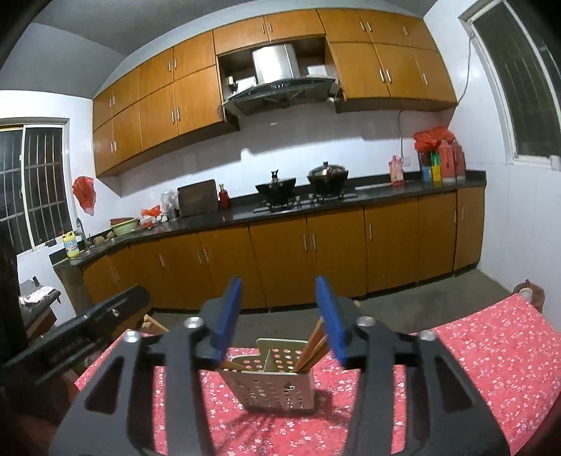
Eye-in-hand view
| how much farther the point at <249, 322> is than the point at <403, 209> | 0.23 meters. |
| how much farther the kitchen counter at <385, 196> is than the holder at <272, 386> | 1.03 meters. |
| how much farther the point at <333, 168> is than the point at <108, 314> | 1.38 meters. |
| estimated depth of the point at <412, 289> | 1.42 meters. |
| estimated depth of the point at <262, 106> | 1.59 meters. |
| the point at <205, 222> distance to camera | 1.51 meters. |
